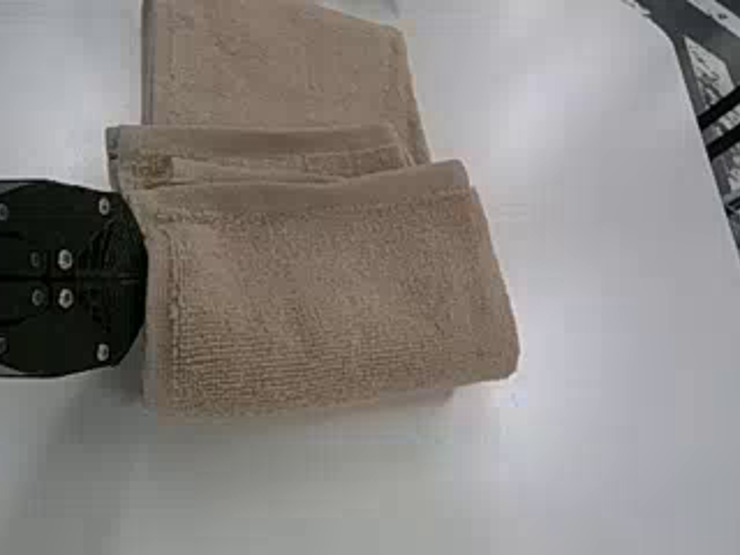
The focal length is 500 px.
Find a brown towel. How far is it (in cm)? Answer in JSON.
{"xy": [255, 63], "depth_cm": 30.7}
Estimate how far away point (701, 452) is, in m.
0.311
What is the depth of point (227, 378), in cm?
18.5
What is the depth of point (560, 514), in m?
0.250
